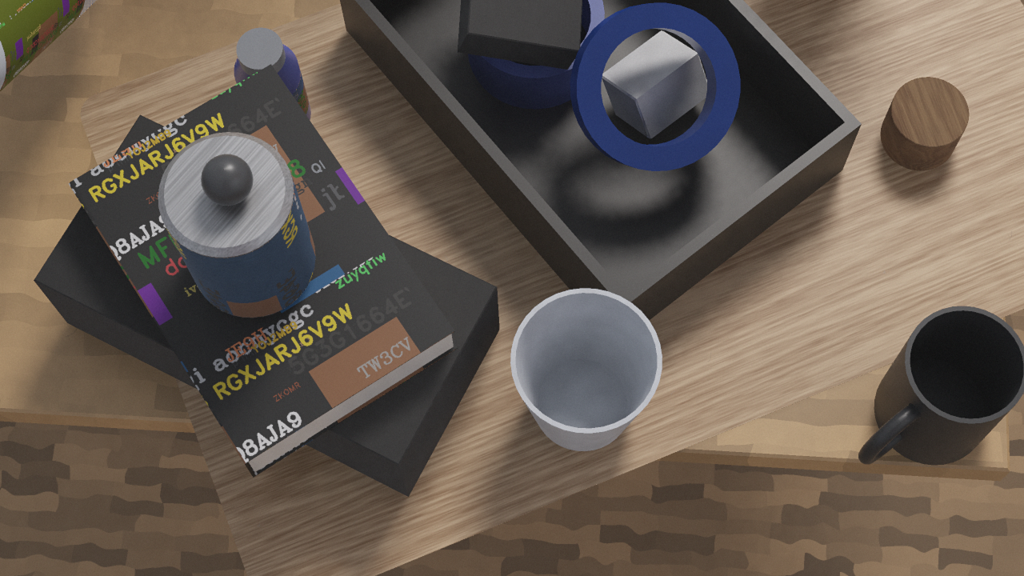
> Checking: how far is the mug at [954, 379] from my camera right now? [meters] Tell me briefly.
The depth at the mug at [954, 379] is 1.152 m.
> What depth would a depth sensor at the camera report for the book at [300, 346]? [meters] Tell me briefly.
The depth at the book at [300, 346] is 1.043 m.
> What's the spatial distance between the can at [242, 238] and point [497, 83]? [meters] Answer in a sentence.
The distance from the can at [242, 238] to point [497, 83] is 0.308 m.
> The mug at [954, 379] and the book at [300, 346]: distance? [meters] Answer in a sentence.
The Euclidean distance from the mug at [954, 379] to the book at [300, 346] measures 0.429 m.
> Report the depth value at point [528, 382]. [meters] Answer in a sentence.
Seen from the camera, point [528, 382] lies at a depth of 1.110 m.
> Could you check which is nearer to the camera, point [734, 484] or point [497, 83]? Tell me briefly.
Depth-wise, of point [734, 484] and point [497, 83], the nearer is point [497, 83].
> From this vantage point, how far off is the ball at [226, 179]? [meters] Answer in a sentence.
The ball at [226, 179] lies at roughly 0.931 m from the camera.
